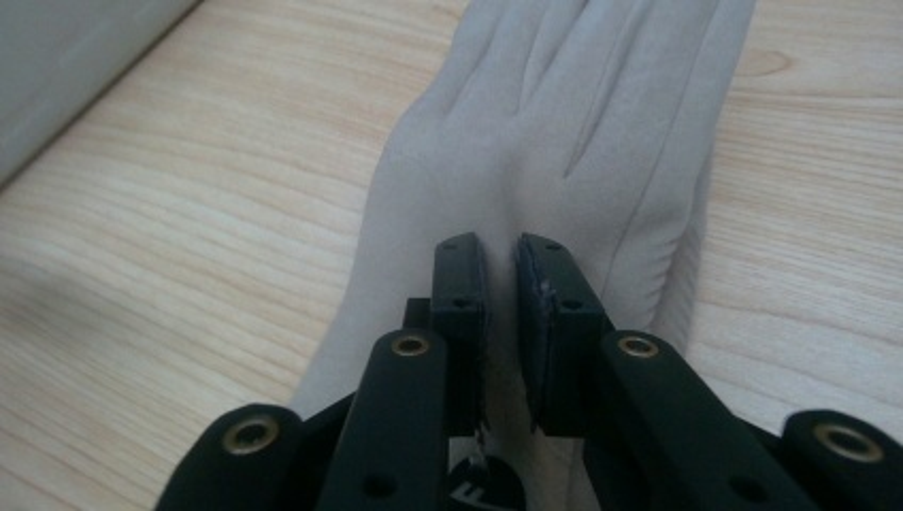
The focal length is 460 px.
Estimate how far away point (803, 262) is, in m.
0.124
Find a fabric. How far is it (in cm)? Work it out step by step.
Pixel: (550, 143)
Edge pixels: (381, 160), (694, 273)
Span in the image = √((694 - 381)² + (273 - 160)²) = 333 px
True span ≈ 9.7 cm
Depth = focal length · true span / span in the image = 460 · 9.7 / 333 = 13.4 cm
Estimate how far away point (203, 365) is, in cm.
13.7
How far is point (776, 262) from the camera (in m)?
0.125
